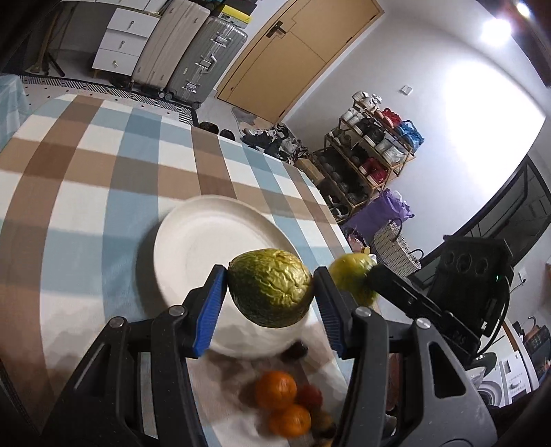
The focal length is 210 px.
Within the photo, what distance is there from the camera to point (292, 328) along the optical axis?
24.0 centimetres

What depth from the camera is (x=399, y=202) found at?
57.77 inches

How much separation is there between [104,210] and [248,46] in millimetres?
2430

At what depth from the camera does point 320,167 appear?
1.990m

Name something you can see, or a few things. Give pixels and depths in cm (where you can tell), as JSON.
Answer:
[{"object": "wrinkled green avocado", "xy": [270, 287], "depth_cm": 9.8}, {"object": "checked counter", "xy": [86, 172]}, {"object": "red fruit", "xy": [310, 395], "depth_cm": 18.0}]

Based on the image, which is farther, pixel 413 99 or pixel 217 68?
pixel 413 99

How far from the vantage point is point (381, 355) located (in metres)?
0.049

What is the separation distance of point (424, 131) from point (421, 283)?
6.738ft

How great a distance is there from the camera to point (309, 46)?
1974 mm

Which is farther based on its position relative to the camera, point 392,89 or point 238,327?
point 392,89

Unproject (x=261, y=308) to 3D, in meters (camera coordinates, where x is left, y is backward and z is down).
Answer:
(0.004, -0.097, 0.045)

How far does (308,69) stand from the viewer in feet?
7.494

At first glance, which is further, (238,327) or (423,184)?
(423,184)

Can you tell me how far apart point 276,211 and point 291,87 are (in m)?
2.689

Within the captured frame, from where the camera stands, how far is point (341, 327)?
0.068 m

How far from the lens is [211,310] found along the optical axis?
0.083 meters

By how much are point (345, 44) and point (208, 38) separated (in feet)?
6.673

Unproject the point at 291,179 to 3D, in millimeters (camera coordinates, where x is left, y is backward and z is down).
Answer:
(-60, -566, -98)
